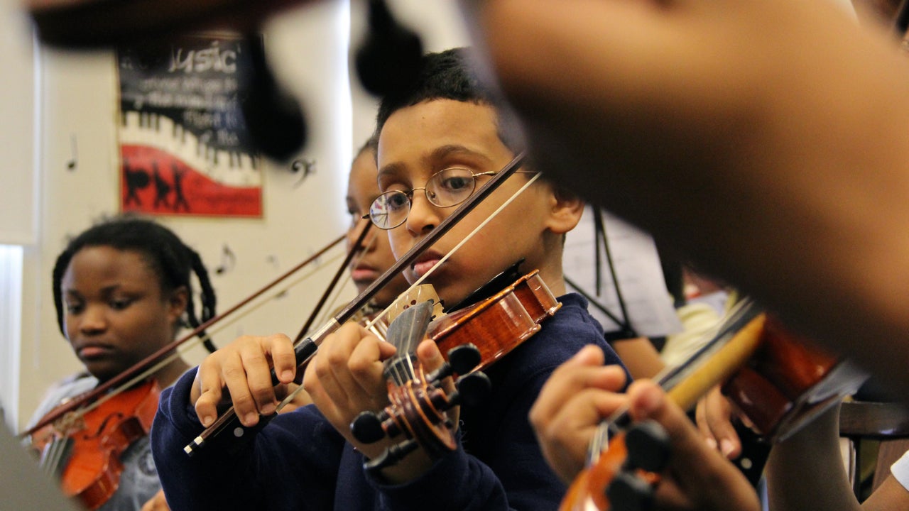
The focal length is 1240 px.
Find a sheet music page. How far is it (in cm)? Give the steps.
Position in the image: (627, 274)
Opposite edges: (578, 223), (667, 333)
Apparent size = √((667 - 578)² + (333 - 223)²) = 141 px
Real size ≈ 18.7 cm
Distance from the camera = focal length · real size / apparent size = 1240 · 18.7 / 141 = 164.5 cm
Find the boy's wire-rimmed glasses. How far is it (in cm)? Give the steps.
Position in the image: (434, 191)
Opposite edges: (363, 216), (535, 173)
Apparent size = √((535 - 363)² + (216 - 173)²) = 177 px
Real size ≈ 16.5 cm
Distance from the camera = focal length · real size / apparent size = 1240 · 16.5 / 177 = 115.6 cm
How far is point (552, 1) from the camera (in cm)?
67.6
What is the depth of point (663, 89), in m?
0.671
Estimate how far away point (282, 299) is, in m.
2.327
